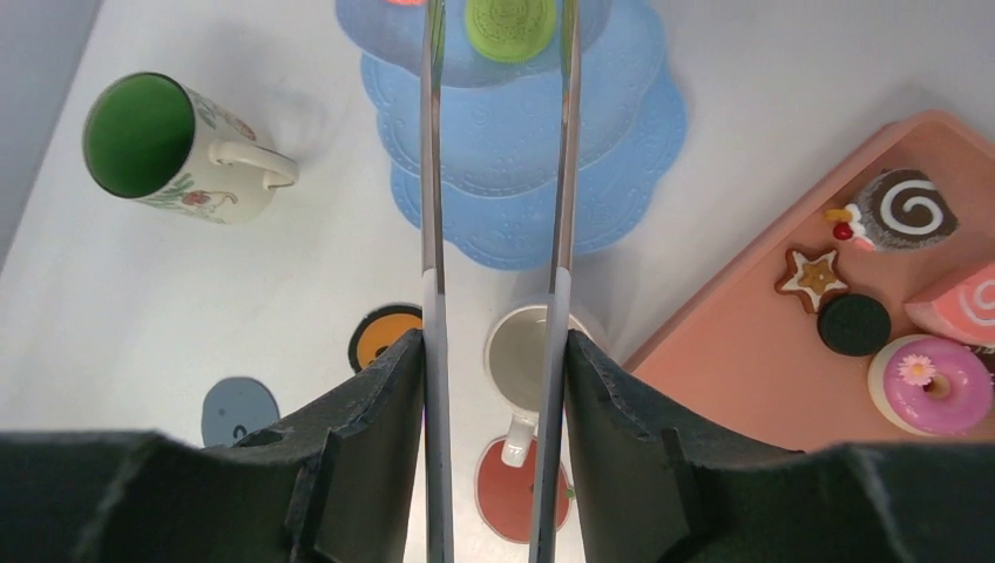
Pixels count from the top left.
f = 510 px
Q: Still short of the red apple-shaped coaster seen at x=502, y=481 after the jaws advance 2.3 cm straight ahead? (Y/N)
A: Y
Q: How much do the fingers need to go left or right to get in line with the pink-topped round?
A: right: 28.8 cm
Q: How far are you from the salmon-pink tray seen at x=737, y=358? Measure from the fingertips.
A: 30.9 cm
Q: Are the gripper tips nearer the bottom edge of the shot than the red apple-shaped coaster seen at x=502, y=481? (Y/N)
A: N
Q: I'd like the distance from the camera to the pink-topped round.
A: 33.6 cm
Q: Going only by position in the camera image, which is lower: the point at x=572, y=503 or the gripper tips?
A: the point at x=572, y=503
